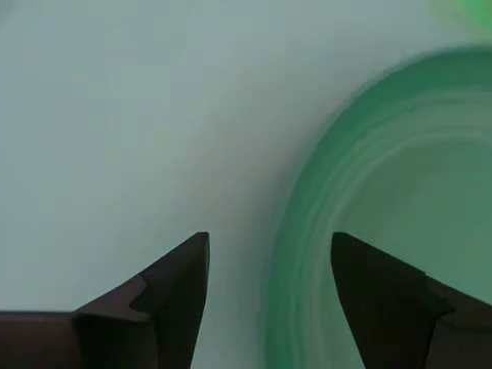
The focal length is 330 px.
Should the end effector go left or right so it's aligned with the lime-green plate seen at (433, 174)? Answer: right
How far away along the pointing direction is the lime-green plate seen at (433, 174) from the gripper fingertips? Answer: ~7.3 centimetres
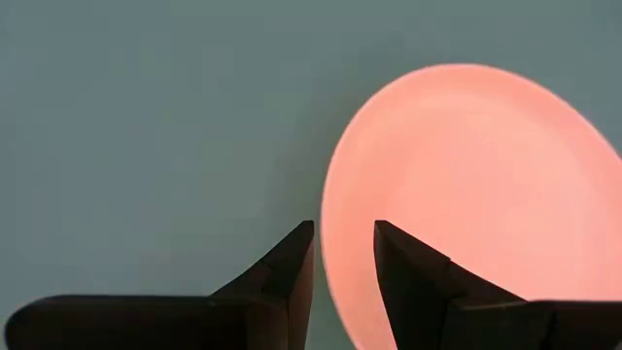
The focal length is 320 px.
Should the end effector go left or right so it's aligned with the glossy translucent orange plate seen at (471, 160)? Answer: right
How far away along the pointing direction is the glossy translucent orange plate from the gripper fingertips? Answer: ~7.8 centimetres
